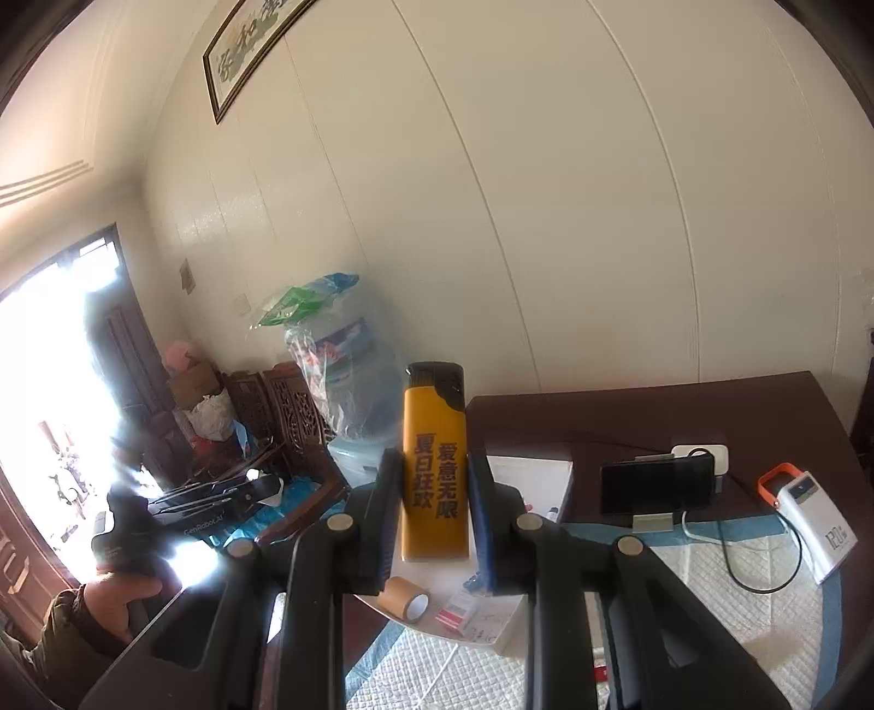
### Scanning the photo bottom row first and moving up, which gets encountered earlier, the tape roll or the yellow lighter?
the tape roll

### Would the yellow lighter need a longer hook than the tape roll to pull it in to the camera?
no

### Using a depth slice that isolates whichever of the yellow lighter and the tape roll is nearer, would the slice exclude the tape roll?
yes

